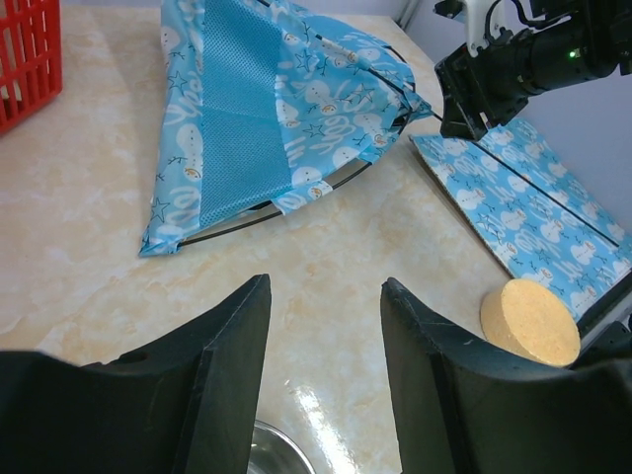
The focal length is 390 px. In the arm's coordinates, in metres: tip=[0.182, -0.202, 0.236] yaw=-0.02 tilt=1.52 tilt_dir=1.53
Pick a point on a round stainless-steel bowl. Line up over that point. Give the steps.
Round stainless-steel bowl: pixel (275, 454)
Spot straight below the gripper: (237, 414)
Offset right in the image ≈ 0.028 m
Offset up in the image ≈ -0.031 m
Image right, in the arm's axes = (cos(yaw), sin(yaw)) = (cos(-0.02), sin(-0.02)) = (1.000, -0.020)
Image up, in the arm's axes = (-sin(yaw), cos(yaw)) = (0.020, 1.000)
Move = offset right × image right + offset up × image up = 0.028 × (1.000, -0.020) + (-0.031) × (0.020, 1.000) = (0.027, -0.032) m
New position = tip + move = (0.182, -0.202) + (0.027, -0.032) = (0.209, -0.234) m
Length of the move = √(0.027² + (-0.032)²) = 0.042 m
Already lined up (within 0.02 m)? 0.042 ≥ 0.02, so no
